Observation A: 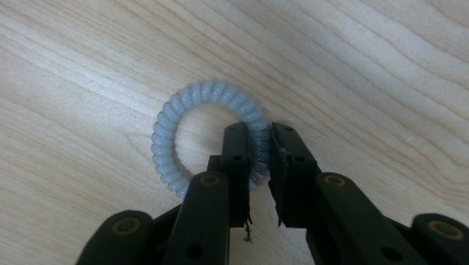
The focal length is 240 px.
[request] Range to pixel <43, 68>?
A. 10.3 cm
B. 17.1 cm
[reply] A.
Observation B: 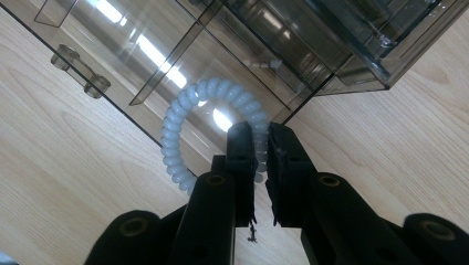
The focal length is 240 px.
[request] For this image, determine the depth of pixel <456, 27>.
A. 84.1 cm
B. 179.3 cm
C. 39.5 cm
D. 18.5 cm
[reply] D.
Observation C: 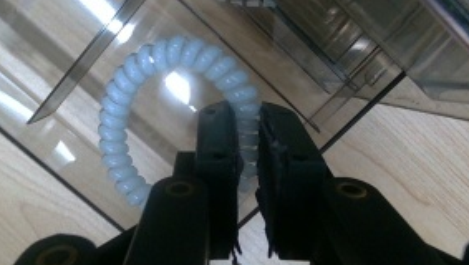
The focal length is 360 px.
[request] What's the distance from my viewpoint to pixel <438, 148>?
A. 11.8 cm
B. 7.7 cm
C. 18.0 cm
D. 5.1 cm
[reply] C.
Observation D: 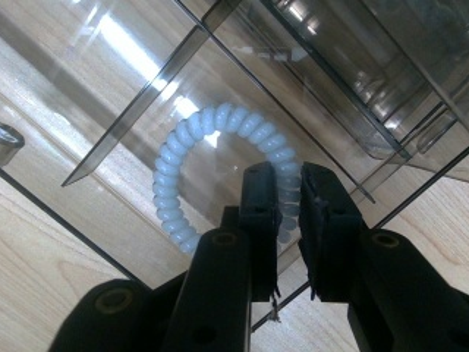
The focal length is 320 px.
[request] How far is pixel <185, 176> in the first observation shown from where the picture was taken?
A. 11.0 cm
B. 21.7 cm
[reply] A.
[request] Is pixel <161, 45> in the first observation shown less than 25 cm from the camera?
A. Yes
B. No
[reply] A.
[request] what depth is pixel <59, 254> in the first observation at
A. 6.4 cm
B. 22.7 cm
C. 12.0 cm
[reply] C.
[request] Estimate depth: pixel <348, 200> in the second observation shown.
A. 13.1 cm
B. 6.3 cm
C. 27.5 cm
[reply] B.
